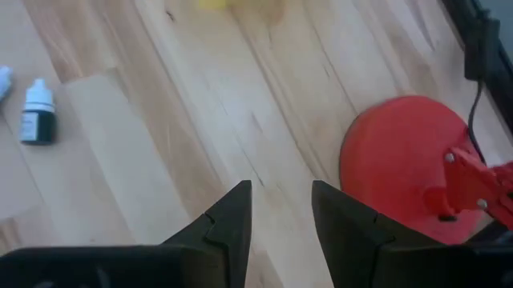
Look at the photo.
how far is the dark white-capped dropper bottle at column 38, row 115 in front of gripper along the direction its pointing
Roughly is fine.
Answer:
8 cm
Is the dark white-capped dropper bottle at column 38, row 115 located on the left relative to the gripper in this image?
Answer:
yes
